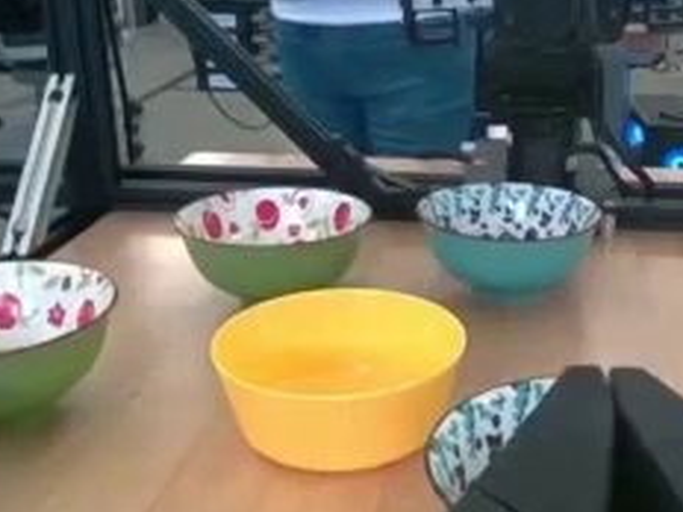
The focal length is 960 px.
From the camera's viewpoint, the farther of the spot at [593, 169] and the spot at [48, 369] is the spot at [593, 169].
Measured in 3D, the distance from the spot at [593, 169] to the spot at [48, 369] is 48 centimetres.
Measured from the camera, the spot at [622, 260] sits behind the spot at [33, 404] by 22 centimetres.
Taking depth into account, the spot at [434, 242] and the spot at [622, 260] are 18 centimetres apart.
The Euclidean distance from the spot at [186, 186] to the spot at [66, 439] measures 42 centimetres.
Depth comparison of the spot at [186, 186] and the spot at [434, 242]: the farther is the spot at [186, 186].
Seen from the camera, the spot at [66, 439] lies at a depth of 50 centimetres.
